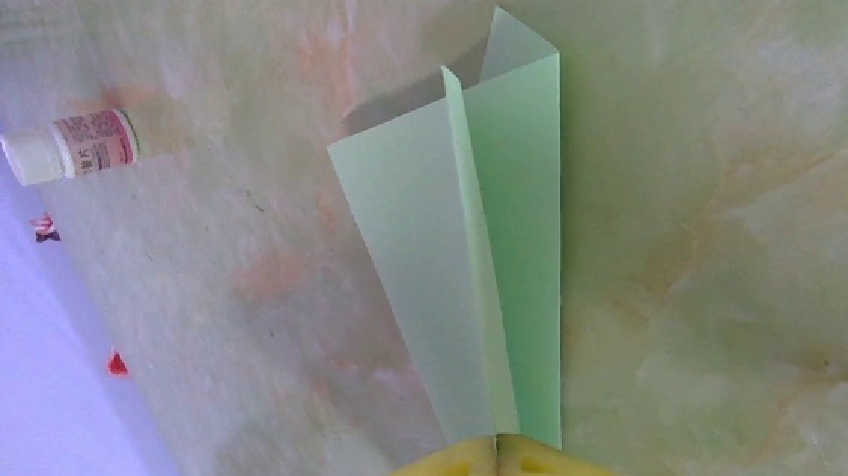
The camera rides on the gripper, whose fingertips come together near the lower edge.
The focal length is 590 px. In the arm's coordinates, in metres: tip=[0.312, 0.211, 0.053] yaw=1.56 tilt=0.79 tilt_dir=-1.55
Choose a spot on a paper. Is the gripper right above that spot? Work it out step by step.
Paper: pixel (449, 183)
Going straight down, the gripper lands at: (637, 350)
Gap right in the image ≈ -0.050 m
Gap up in the image ≈ 0.025 m
Image right, in the arm's axes = (cos(yaw), sin(yaw)) = (cos(1.56), sin(1.56)) = (0.011, 1.000)
Image up, in the arm's axes = (-sin(yaw), cos(yaw)) = (-1.000, 0.011)
Move = gap right × image right + gap up × image up = -0.050 × (0.011, 1.000) + 0.025 × (-1.000, 0.011) = (-0.026, -0.050) m
New position = tip + move = (0.312, 0.211) + (-0.026, -0.050) = (0.286, 0.161) m
Distance to move = √((-0.026)² + (-0.050)²) = 0.056 m
Lined up (within 0.02 m)? 0.056 ≥ 0.02, so no
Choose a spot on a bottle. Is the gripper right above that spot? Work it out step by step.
Bottle: pixel (88, 143)
Going straight down, the gripper lands at: (637, 350)
Gap right in the image ≈ -0.285 m
Gap up in the image ≈ -0.004 m
Image right, in the arm's axes = (cos(yaw), sin(yaw)) = (cos(1.56), sin(1.56)) = (0.011, 1.000)
Image up, in the arm's axes = (-sin(yaw), cos(yaw)) = (-1.000, 0.011)
Move = gap right × image right + gap up × image up = -0.285 × (0.011, 1.000) + (-0.004) × (-1.000, 0.011) = (0.001, -0.285) m
New position = tip + move = (0.312, 0.211) + (0.001, -0.285) = (0.313, -0.074) m
Distance to move = √(0.001² + (-0.285)²) = 0.285 m
Lined up (within 0.02 m)? 0.285 ≥ 0.02, so no
